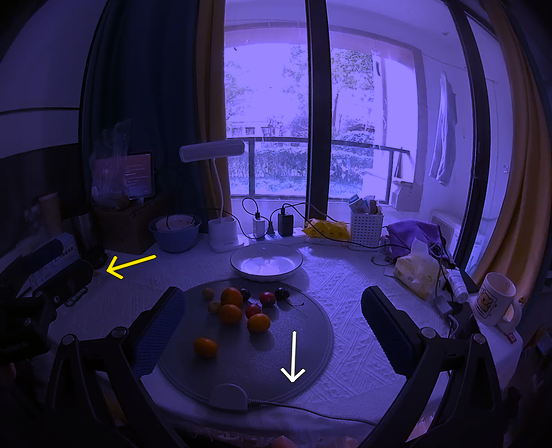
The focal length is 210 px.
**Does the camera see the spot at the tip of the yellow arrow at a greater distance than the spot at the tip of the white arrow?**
yes

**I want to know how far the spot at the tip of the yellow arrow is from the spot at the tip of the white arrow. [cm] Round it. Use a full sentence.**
A string stretched from the spot at the tip of the yellow arrow to the spot at the tip of the white arrow would measure 53 centimetres.

